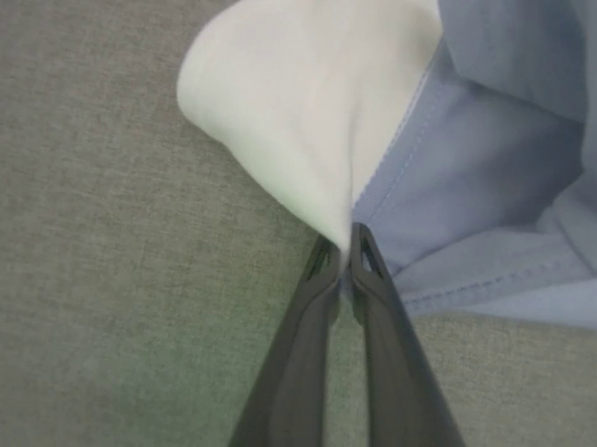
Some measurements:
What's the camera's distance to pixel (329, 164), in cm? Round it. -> about 10 cm
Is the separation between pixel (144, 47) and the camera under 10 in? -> yep
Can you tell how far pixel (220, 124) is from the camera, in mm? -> about 99 mm
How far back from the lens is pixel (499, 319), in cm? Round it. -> about 10 cm
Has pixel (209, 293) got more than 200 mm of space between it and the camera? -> nope
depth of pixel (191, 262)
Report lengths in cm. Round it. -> about 11 cm
